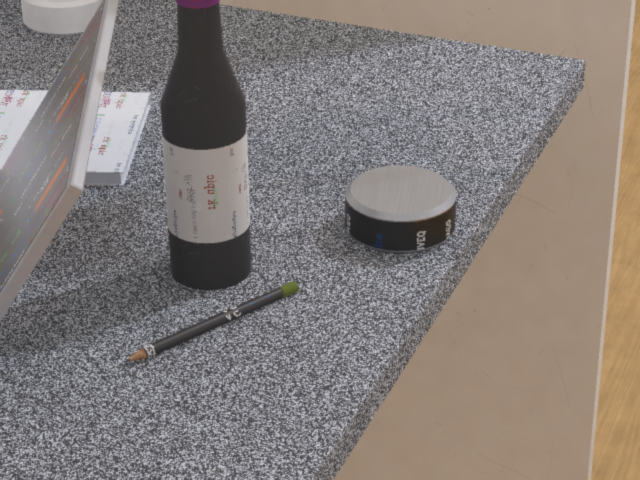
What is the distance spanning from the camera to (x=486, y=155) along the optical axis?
1394mm

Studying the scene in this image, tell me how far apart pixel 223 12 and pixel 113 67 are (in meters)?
0.16

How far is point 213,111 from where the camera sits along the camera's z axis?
1.15 meters

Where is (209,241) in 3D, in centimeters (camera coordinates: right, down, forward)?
(-7.9, 0.1, 119.4)

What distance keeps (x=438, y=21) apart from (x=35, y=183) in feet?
2.42

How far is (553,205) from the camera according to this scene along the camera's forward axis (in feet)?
5.94

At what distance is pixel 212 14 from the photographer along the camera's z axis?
44.36 inches

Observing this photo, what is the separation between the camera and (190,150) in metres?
1.16

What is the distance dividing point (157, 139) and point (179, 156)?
26.5cm

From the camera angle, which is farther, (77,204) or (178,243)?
(77,204)

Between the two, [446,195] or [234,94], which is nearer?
[234,94]

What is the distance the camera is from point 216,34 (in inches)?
44.71

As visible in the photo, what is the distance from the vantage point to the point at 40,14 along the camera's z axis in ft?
5.27

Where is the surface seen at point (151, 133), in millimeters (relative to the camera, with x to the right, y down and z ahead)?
(-145, -92, 1435)

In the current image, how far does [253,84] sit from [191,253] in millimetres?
352

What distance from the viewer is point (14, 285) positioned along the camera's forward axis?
1.02 metres

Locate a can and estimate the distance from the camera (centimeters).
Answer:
(400, 209), 124.5 centimeters

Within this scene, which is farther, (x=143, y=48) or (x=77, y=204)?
(x=143, y=48)
